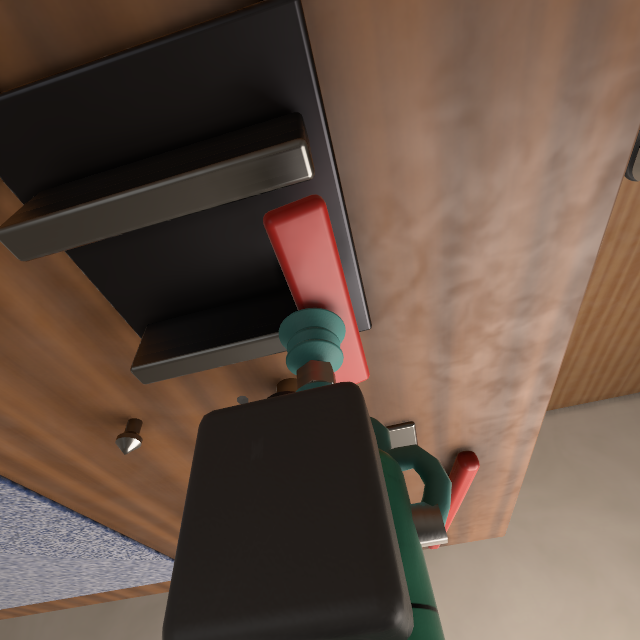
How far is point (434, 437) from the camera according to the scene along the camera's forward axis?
1.234 ft

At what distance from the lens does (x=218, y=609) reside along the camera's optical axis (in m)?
0.046

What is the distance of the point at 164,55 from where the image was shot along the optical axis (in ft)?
0.456

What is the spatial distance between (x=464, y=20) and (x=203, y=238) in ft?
0.489

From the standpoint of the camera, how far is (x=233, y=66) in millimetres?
143

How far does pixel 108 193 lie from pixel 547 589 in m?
1.869

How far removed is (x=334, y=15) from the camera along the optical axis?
0.461 feet

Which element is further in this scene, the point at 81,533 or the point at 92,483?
the point at 81,533

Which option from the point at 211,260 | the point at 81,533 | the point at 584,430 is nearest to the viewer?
the point at 211,260

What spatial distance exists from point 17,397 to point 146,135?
242 mm

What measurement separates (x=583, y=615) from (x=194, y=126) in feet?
6.187

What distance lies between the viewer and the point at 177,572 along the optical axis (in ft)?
0.166

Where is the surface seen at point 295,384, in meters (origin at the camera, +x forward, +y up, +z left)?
(0.286, -0.051, 0.019)

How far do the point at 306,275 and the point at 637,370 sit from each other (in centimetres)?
211.4

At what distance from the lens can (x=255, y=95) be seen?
15.0 centimetres

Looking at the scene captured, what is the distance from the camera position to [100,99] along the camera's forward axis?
0.481ft

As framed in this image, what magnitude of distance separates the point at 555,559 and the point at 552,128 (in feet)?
5.913

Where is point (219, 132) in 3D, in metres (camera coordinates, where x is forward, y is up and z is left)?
(0.159, 0.082, 0.044)

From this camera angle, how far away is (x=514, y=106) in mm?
168

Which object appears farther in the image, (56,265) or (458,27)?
(56,265)

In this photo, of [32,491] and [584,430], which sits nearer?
[32,491]

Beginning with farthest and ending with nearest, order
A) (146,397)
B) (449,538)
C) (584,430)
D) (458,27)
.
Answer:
(584,430) → (449,538) → (146,397) → (458,27)

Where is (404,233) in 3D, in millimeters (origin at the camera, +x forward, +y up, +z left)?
(209, 50, -48)
